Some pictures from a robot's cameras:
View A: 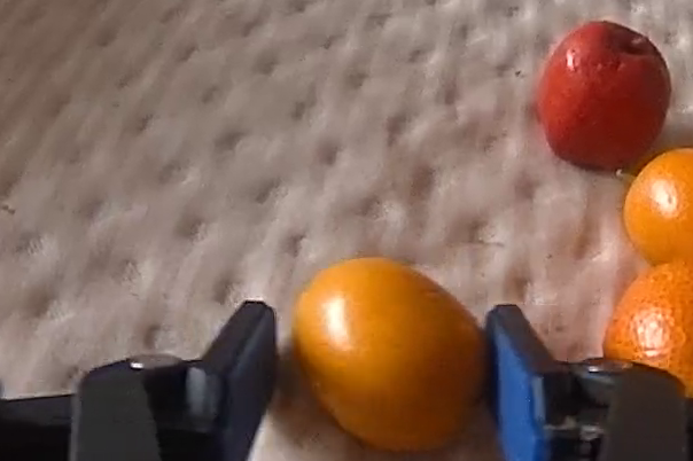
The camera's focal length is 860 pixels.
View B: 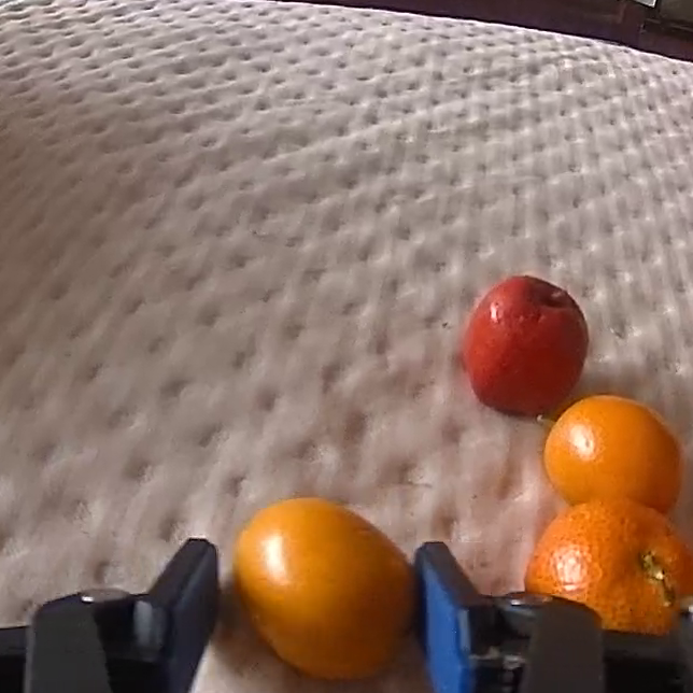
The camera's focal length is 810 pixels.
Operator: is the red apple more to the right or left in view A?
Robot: Right
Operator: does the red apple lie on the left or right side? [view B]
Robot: Right
